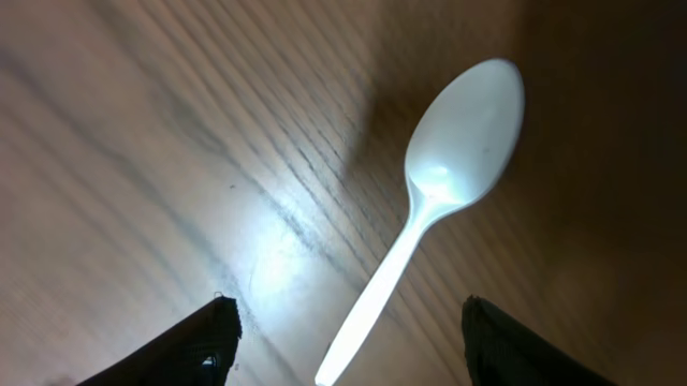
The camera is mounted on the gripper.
- Forward gap along the gripper's axis between gripper tips and the white plastic spoon located at 464,138, in cm?
- 5.9 cm
- Is the white utensil handle located at 373,299 left or right of the robot hand?
- right
- Does the TCP fall short of the white utensil handle located at 373,299 after 10 cm along its heading?
- no
- Sideways, where's the white plastic spoon located at 464,138 compared to the fingertips, in cm?
- right: 4.6 cm
- In the end effector frame, what up/down move lines me up with the white plastic spoon located at 464,138, in cm?
- up: 3.2 cm
